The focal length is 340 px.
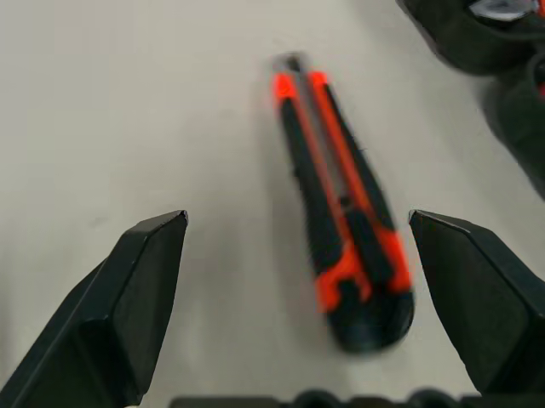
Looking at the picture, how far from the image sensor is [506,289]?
0.06 metres

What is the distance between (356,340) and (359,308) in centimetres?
1.1

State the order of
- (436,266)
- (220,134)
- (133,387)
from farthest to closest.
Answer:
(220,134) → (436,266) → (133,387)

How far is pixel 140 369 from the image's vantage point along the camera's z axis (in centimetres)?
6.8

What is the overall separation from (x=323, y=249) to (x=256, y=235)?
2.8cm

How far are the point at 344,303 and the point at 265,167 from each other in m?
0.07

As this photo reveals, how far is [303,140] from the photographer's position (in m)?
0.16

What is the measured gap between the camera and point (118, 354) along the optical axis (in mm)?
62

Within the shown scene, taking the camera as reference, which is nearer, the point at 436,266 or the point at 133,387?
the point at 133,387

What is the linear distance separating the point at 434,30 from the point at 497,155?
90mm

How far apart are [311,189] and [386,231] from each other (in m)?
0.04

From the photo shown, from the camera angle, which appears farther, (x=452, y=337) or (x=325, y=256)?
(x=325, y=256)

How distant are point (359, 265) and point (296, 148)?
0.06 m

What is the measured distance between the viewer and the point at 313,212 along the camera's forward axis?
14.5 centimetres

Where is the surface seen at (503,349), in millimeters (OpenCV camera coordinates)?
(44, 28, 63)

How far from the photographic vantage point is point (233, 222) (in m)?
0.14

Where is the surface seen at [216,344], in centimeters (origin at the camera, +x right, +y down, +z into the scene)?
(-2.0, 5.1, 12.1)

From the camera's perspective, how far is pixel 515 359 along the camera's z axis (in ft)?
0.20

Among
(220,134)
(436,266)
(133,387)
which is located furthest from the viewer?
(220,134)

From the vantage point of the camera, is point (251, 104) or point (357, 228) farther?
point (251, 104)

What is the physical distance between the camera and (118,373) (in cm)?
6.3

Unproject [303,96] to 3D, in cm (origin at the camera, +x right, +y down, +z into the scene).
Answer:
(1.6, -5.8, 18.0)

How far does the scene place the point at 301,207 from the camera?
5.88 inches
